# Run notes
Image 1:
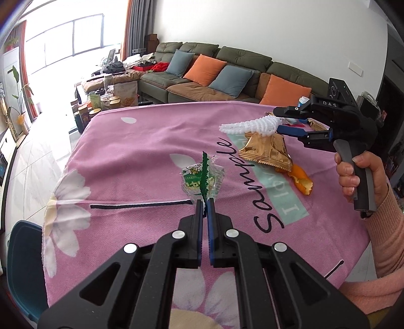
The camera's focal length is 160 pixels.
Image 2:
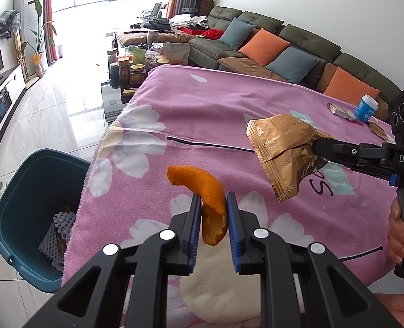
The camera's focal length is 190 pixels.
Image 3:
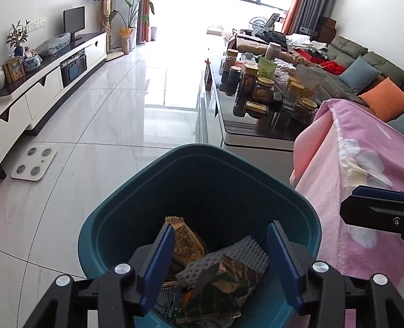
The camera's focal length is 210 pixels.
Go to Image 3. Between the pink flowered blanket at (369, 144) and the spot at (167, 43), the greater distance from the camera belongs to the spot at (167, 43).
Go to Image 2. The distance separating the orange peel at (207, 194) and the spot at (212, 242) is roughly 1.2 inches.
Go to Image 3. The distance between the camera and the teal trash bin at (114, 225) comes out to 7.8 inches.
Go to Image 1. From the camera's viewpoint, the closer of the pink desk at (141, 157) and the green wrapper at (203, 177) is the green wrapper.
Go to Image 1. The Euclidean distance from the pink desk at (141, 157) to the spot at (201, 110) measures 7.4 inches.
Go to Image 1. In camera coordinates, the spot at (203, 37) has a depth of 71.5 inches.
